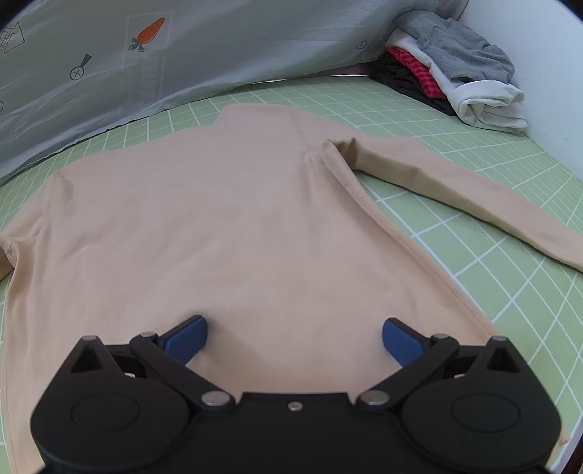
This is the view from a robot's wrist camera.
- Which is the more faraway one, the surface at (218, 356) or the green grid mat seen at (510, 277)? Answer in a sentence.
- As for the surface at (218, 356) and the green grid mat seen at (510, 277), the farther away is the green grid mat seen at (510, 277).
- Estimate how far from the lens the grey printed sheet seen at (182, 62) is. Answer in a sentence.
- The grey printed sheet seen at (182, 62) has a depth from the camera of 34.9 centimeters.
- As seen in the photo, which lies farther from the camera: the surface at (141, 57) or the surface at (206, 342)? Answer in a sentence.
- Comparing how far the surface at (141, 57) and the surface at (206, 342) are from the camera, the farther is the surface at (141, 57).
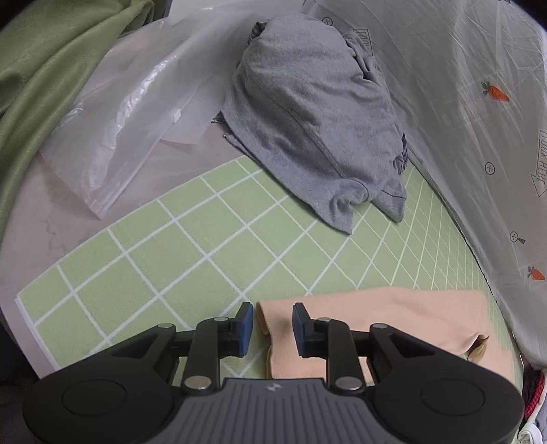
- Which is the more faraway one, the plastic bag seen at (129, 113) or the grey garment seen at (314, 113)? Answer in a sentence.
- As for the plastic bag seen at (129, 113) and the grey garment seen at (314, 113), the farther away is the grey garment.
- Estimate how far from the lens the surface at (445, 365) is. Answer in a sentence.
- The surface at (445, 365) has a depth from the camera of 5.8 centimeters.
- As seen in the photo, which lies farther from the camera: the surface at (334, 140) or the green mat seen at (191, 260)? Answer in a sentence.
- Comparing how far the surface at (334, 140) and the green mat seen at (191, 260) are from the camera, the farther is the surface at (334, 140).
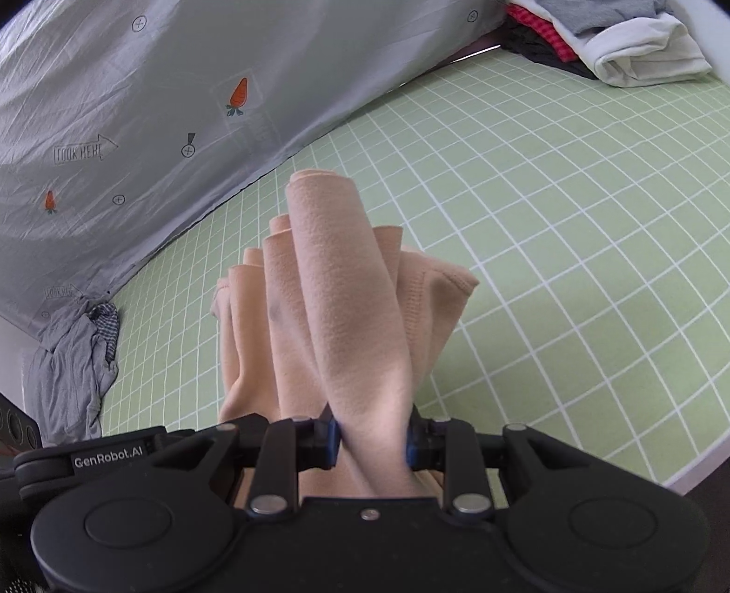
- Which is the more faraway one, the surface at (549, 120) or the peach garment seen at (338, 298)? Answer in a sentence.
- As for the surface at (549, 120) and the peach garment seen at (338, 298), the farther away is the surface at (549, 120).
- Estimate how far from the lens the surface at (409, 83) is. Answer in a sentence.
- The surface at (409, 83) has a depth from the camera of 56.0 centimeters.
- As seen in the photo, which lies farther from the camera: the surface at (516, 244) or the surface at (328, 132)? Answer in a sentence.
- Comparing how far the surface at (516, 244) and the surface at (328, 132) are from the camera, the farther is the surface at (328, 132).
